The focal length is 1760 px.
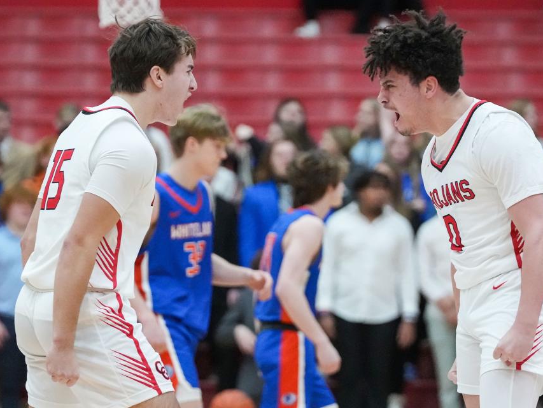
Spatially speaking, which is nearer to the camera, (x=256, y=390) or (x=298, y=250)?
(x=298, y=250)

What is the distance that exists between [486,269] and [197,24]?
18179 mm

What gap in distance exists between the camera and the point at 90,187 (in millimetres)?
6137

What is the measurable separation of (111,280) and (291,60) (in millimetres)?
17916

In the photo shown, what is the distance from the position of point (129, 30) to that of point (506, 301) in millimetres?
1790

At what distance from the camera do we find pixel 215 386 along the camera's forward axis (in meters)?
15.1

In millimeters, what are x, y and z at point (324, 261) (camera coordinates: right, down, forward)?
(440, 475, 14669)

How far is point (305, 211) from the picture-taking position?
1067cm

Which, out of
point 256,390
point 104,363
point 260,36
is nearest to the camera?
point 104,363

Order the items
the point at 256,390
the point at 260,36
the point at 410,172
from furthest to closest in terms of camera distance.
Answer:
the point at 260,36 > the point at 410,172 > the point at 256,390

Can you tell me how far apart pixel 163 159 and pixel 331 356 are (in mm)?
6899

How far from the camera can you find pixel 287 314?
10.5m

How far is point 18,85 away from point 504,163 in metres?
17.9

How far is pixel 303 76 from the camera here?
935 inches

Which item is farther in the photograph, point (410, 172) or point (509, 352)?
point (410, 172)

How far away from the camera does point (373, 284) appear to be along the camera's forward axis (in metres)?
14.4

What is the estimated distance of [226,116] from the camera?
73.6 ft

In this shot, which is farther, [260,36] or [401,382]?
[260,36]

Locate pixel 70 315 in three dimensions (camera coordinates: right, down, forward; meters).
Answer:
(-0.69, 0.38, 6.05)

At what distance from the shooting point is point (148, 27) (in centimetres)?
681

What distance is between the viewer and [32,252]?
7073 millimetres

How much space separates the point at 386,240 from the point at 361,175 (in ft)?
1.89

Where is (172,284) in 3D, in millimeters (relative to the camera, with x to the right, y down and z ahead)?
(-555, 450, 9840)
